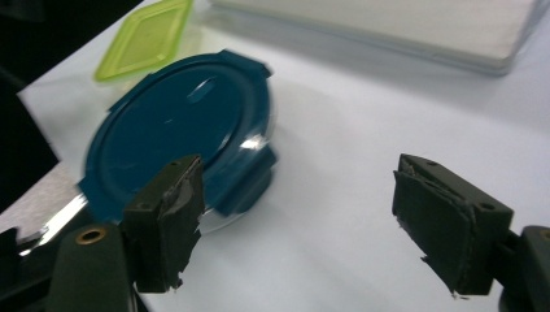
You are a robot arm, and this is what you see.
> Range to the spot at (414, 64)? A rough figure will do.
0.25 metres
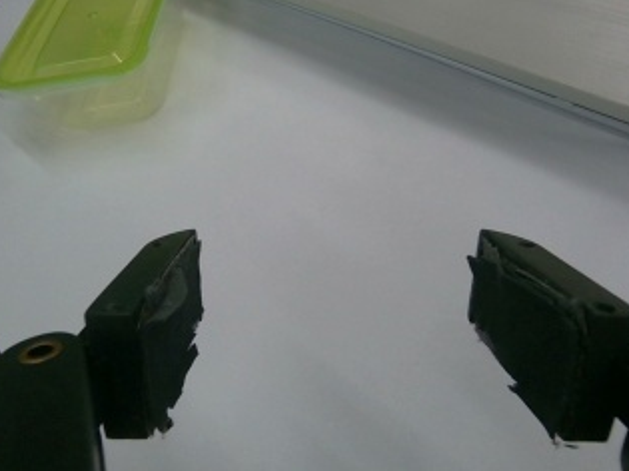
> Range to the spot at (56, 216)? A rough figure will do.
0.26 metres
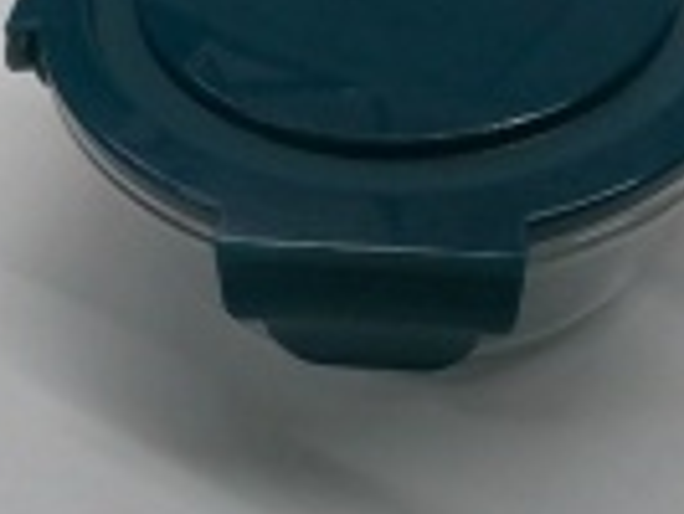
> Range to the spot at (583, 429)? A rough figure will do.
0.23 metres
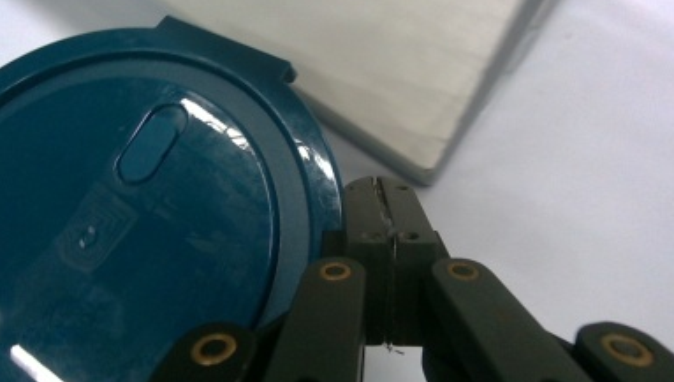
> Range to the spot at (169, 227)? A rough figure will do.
0.09 metres
